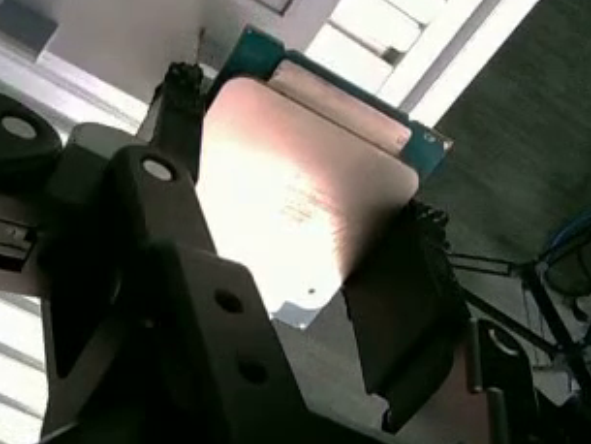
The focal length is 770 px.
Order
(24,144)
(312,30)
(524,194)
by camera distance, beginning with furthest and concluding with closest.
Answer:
(524,194)
(312,30)
(24,144)

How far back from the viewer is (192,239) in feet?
0.32

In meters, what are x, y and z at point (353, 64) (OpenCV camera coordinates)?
(0.028, -0.078, 0.386)

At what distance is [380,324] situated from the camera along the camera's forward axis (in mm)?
142

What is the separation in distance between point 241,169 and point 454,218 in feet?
4.40

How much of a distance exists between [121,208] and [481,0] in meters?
0.31

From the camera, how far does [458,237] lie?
1471 millimetres

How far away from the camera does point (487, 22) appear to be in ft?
1.24

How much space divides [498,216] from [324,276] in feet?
4.42

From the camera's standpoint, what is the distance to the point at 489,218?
4.767 ft

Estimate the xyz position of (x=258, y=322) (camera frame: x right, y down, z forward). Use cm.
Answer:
(-0.4, 1.1, 8.4)

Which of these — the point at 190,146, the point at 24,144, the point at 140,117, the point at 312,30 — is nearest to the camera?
the point at 24,144

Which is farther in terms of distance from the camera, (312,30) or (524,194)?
(524,194)

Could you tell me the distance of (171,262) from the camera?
86mm

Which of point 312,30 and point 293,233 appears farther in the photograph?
point 312,30

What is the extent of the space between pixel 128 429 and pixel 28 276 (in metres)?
0.04

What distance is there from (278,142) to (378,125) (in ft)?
0.06

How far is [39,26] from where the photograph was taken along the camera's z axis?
1.138 feet

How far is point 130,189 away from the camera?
0.327 ft

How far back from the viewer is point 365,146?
0.14 m

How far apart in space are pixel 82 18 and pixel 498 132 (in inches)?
43.24

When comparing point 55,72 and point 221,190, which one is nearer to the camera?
point 221,190

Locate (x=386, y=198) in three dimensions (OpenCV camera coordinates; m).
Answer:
(0.017, -0.004, 0.147)
